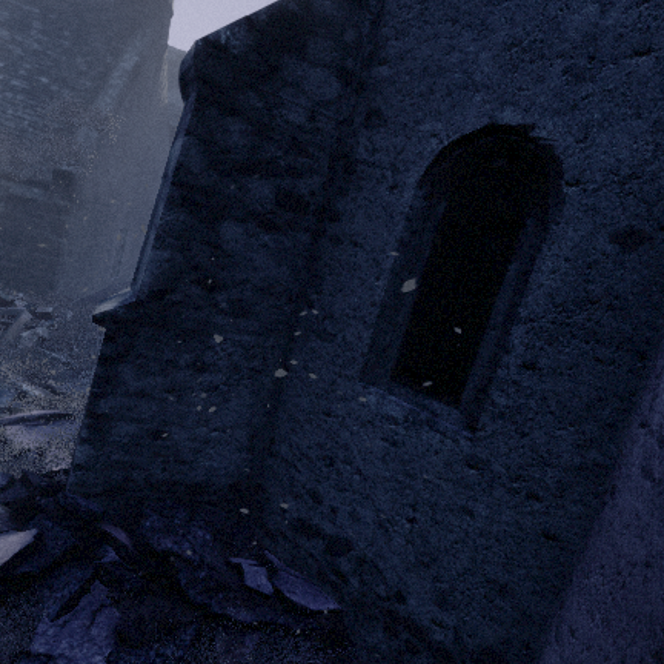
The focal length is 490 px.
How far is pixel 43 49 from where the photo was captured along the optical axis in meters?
14.1

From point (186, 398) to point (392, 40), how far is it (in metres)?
3.11

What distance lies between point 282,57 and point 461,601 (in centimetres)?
385

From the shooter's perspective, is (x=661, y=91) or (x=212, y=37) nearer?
(x=661, y=91)

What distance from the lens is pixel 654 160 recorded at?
258 centimetres

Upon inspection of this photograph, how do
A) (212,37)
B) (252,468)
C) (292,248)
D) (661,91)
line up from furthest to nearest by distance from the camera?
(252,468), (292,248), (212,37), (661,91)

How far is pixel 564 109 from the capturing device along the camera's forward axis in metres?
2.90

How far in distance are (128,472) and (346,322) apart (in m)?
2.04

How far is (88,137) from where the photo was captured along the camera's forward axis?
12.3 meters

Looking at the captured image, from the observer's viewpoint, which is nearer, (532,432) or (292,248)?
(532,432)

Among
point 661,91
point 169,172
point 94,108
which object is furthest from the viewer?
point 94,108

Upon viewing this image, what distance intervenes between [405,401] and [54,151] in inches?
441

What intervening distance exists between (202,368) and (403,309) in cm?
161

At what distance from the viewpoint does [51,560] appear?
3.14 meters

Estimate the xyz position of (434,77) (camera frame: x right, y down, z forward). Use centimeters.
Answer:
(72, -176, 349)

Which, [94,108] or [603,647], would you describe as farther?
[94,108]

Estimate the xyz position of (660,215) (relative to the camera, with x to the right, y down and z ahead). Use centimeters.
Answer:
(171, -60, 254)

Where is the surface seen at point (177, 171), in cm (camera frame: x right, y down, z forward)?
(-104, -108, 342)

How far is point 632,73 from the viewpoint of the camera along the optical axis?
2689 millimetres

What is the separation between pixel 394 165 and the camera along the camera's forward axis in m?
3.65

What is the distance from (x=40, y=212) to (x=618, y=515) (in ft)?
41.0

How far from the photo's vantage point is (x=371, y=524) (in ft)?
11.5

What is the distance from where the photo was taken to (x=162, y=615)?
3143 mm
